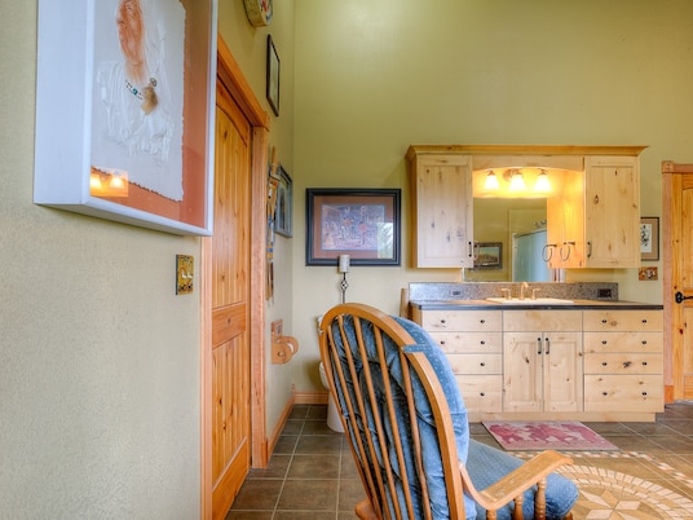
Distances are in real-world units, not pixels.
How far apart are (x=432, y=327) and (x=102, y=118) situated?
105 inches

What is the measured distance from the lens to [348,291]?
3.66 m

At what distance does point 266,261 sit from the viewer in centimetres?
247

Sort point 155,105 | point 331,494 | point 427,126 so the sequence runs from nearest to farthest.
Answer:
point 155,105
point 331,494
point 427,126

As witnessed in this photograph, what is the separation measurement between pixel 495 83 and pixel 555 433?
2.91m

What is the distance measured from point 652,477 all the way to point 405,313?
6.26ft

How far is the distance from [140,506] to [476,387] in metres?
2.54

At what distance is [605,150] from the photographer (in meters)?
3.33

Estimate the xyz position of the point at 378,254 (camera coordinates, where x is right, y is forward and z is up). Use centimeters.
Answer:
(28, 364, 5)

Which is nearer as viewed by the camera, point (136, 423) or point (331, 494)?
point (136, 423)

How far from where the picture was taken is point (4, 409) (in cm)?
60

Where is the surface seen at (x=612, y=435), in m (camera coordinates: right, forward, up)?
(1.86, 2.89, -1.22)

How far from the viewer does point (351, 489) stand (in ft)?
7.07

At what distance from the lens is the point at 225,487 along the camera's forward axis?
191 cm

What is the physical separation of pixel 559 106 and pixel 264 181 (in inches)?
113

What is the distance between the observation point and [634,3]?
3.69 meters

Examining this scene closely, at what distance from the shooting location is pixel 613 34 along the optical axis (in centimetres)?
370

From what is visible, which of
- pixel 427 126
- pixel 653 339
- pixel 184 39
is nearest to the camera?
pixel 184 39

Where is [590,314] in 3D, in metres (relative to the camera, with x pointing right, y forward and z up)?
(1.84, 3.12, -0.41)

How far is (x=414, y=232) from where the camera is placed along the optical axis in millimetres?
3563

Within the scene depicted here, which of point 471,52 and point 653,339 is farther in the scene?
point 471,52

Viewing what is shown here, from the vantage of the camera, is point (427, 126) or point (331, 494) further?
point (427, 126)

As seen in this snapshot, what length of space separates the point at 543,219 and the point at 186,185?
11.3 ft
